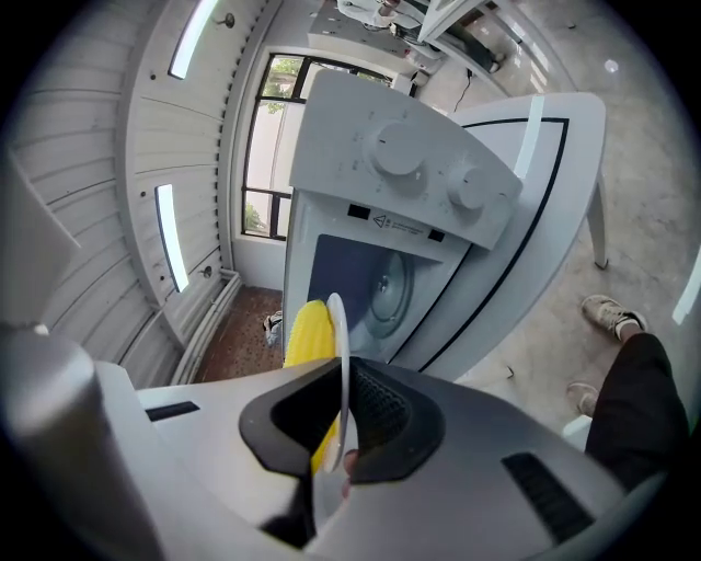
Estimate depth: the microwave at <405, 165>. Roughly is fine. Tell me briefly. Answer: 11 cm.
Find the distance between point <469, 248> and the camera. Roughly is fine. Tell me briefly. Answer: About 21 cm from the camera.
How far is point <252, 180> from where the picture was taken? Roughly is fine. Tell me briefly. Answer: 260 cm from the camera.
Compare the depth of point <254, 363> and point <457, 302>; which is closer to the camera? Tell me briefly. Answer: That would be point <457, 302>.
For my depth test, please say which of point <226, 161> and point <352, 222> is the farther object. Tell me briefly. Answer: Point <226, 161> lies farther out.
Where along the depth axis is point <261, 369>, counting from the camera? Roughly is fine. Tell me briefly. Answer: That's 221 cm.
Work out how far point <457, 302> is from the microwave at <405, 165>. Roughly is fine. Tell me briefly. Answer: Roughly 21 cm.
